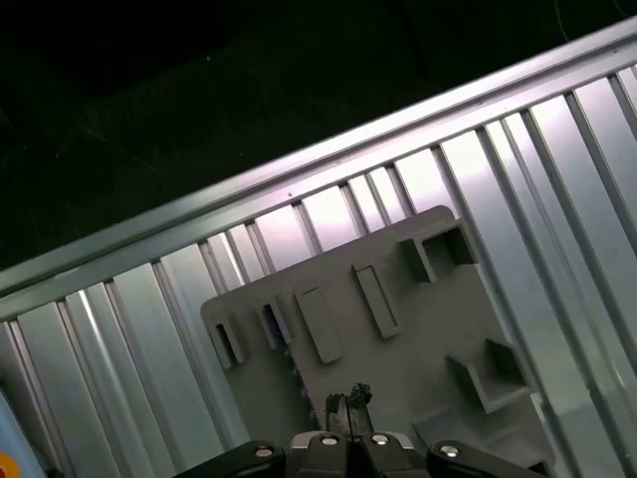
In the actual world, the point at (494, 451) is how far from the tray at (397, 339) in inches? Approximately 4.1 in.
Give an estimate of the distance between the point at (69, 225) and the point at (73, 197). [inches] I'd say 3.0 in.
I'm trying to tell which is farther from the camera, the point at (69, 225) or the tray at (397, 339). The point at (69, 225) sits farther back.
From the point at (443, 379), how far is the point at (598, 447) in inches? ~5.3 in
Give the depth of the point at (443, 379) relative to the camera. [inches] Approximately 11.6 in.
